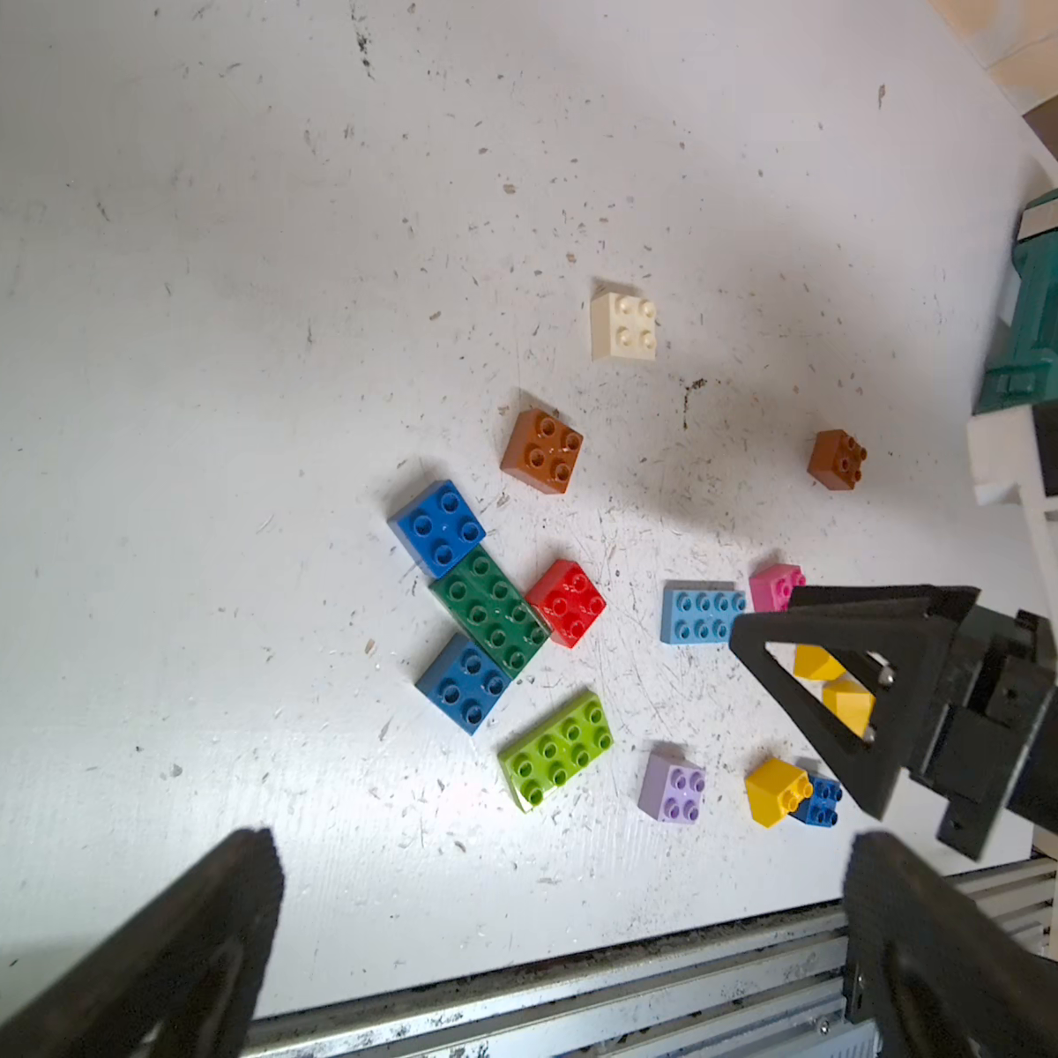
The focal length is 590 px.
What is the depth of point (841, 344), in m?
0.448
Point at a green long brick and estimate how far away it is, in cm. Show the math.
Location: (480, 597)
Endpoints: (455, 567), (532, 658)
Apparent span = √((532 - 455)² + (658 - 567)²) = 119 px
Actual span ≈ 6.0 cm
Distance from the camera = focal length × actual span / apparent span = 590 × 6.0 / 119 = 29.7 cm
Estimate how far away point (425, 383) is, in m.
0.285
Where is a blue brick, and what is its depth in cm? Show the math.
Location: (439, 526)
Endpoints: (415, 498), (463, 557)
Apparent span = √((463 - 415)² + (557 - 498)²) = 76 px
Actual span ≈ 3.3 cm
Distance from the camera = focal length × actual span / apparent span = 590 × 3.3 / 76 = 25.6 cm
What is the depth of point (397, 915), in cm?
28.5
